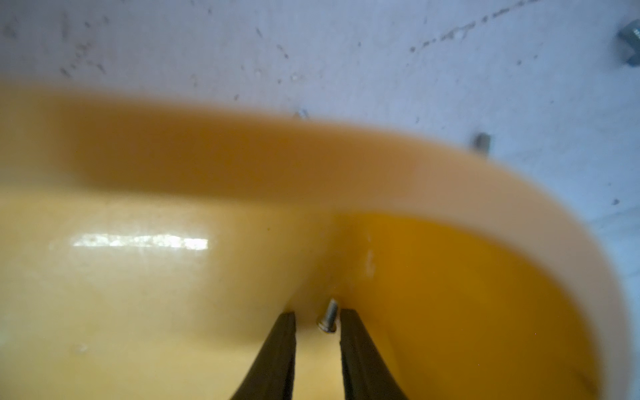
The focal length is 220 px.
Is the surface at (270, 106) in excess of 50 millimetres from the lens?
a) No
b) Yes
b
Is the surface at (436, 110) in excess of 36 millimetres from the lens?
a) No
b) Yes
b
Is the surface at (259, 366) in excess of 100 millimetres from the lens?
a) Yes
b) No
b
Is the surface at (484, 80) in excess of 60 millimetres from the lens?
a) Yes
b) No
a
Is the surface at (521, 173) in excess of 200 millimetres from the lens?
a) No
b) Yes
a
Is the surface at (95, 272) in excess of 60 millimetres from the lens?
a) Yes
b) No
a
